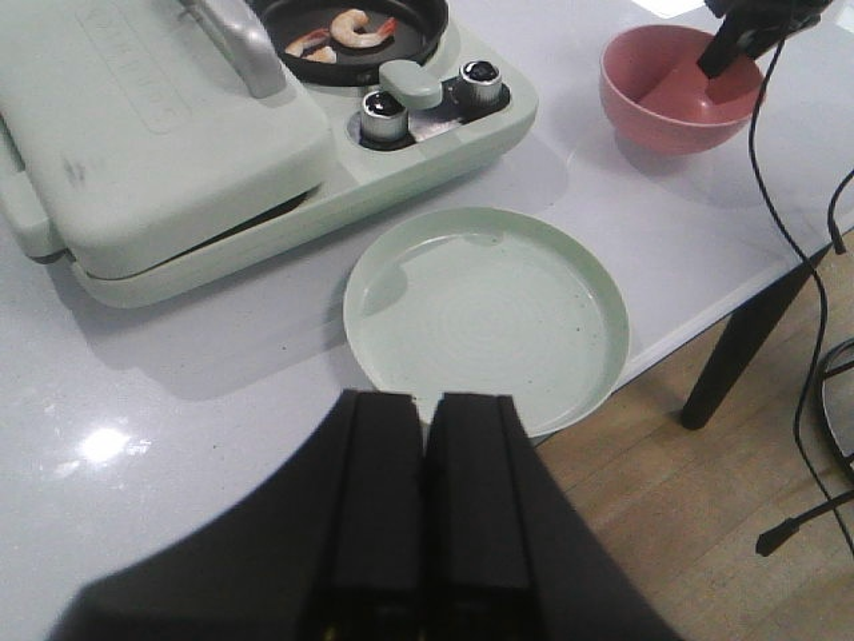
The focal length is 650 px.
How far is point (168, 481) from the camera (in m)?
0.364
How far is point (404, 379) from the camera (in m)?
0.406
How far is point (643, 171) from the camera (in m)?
0.552
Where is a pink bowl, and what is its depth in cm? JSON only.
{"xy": [645, 54], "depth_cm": 56.5}
